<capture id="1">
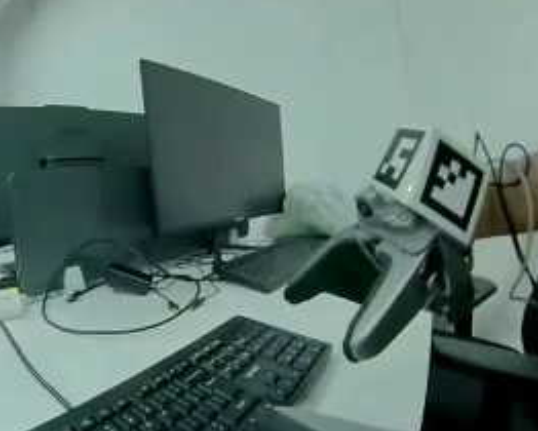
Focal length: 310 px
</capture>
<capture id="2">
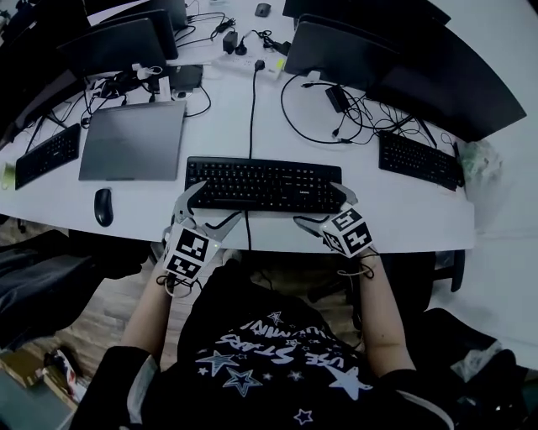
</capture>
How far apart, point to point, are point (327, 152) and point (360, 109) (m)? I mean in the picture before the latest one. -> 0.20 m
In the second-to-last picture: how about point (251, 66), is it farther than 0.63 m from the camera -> yes
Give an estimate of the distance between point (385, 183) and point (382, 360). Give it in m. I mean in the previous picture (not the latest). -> 0.23 m
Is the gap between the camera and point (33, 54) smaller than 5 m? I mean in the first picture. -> yes
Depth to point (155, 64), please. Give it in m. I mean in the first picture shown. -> 0.59 m
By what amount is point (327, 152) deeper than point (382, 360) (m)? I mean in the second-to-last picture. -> 0.89 m
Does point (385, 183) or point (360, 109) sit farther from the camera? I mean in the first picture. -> point (360, 109)
